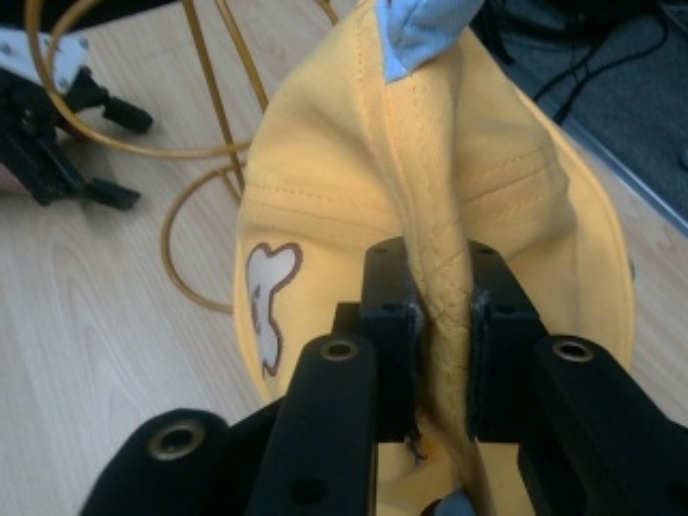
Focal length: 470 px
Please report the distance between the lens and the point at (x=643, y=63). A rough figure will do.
1448 mm
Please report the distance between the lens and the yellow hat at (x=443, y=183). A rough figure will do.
87 mm
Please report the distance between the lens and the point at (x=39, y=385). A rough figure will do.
356 mm
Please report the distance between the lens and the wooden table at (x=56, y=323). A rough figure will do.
381 mm
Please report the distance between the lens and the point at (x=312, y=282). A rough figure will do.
136 mm
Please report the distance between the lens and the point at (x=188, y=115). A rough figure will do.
492 mm
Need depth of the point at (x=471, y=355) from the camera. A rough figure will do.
84 mm
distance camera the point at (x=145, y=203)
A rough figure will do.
437 mm
